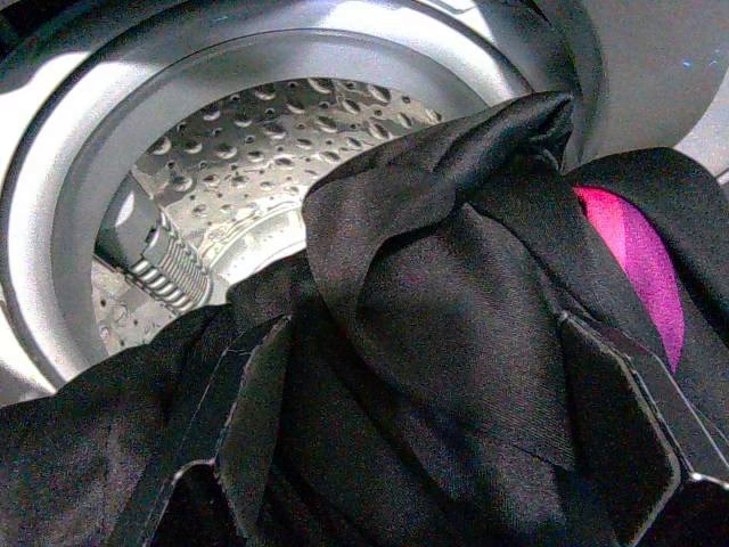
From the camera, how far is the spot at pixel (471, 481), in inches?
3.8
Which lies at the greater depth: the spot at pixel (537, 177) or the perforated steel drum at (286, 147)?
perforated steel drum at (286, 147)
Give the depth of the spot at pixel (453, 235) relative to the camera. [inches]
4.3
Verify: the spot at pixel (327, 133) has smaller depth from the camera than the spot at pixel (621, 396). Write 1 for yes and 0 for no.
0
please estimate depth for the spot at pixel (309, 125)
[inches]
19.7
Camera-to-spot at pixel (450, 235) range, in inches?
4.3
